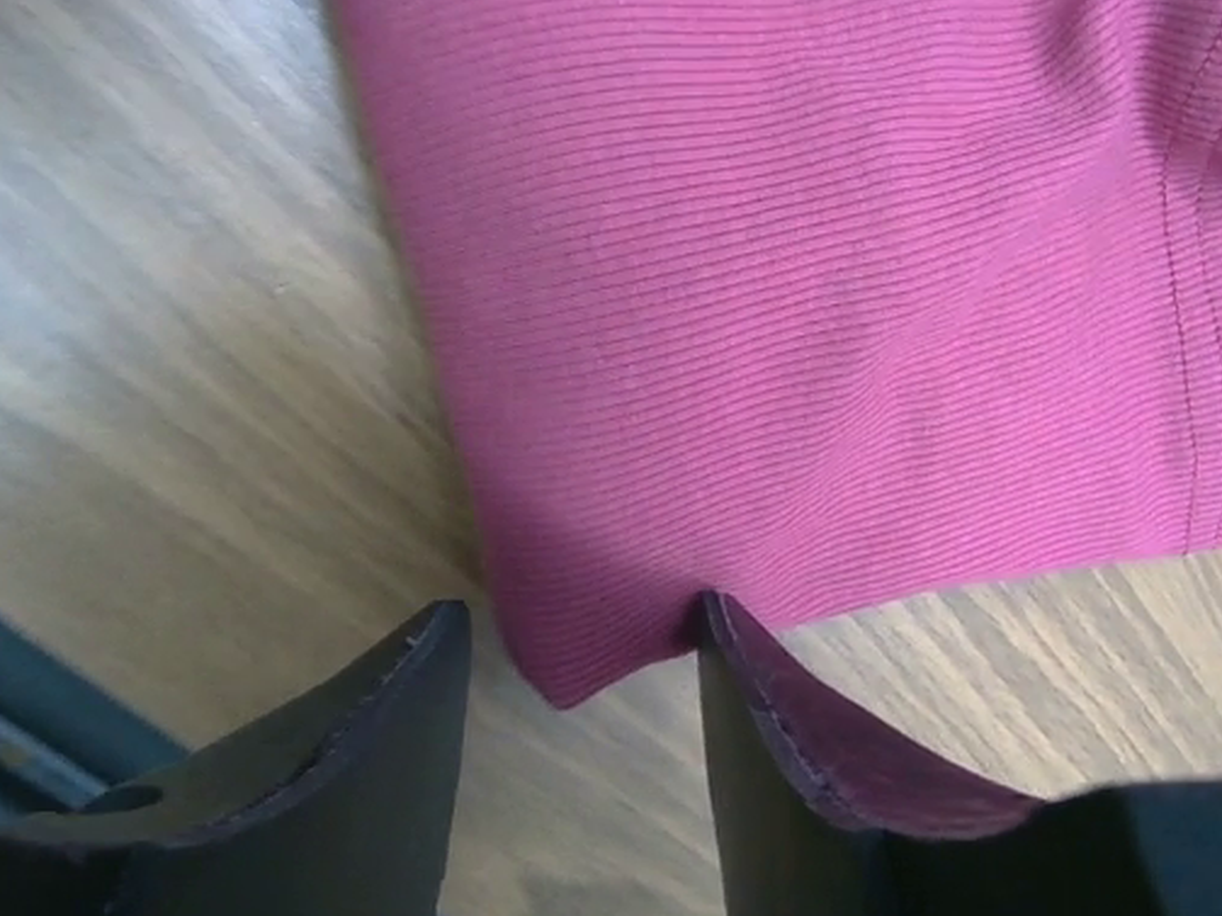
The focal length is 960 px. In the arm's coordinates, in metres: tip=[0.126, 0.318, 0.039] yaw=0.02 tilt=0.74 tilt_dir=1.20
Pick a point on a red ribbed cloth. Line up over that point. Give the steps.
Red ribbed cloth: at (870, 253)
Spot straight below the gripper: (580, 621)
Gap right in the image ≈ 0.039 m
Gap up in the image ≈ 0.055 m
Image right, in the arm's axes = (cos(yaw), sin(yaw)) = (cos(0.02), sin(0.02)) = (1.000, 0.020)
Image up, in the arm's axes = (-sin(yaw), cos(yaw)) = (-0.020, 1.000)
Move = gap right · image right + gap up · image up = 0.039 · (1.000, 0.020) + 0.055 · (-0.020, 1.000) = (0.038, 0.056) m
Goal = tip + move = (0.126, 0.318) + (0.038, 0.056) = (0.164, 0.374) m
Distance to move = √(0.038² + 0.056²) = 0.068 m
Already lined up (within 0.02 m)? 0.068 ≥ 0.02, so no
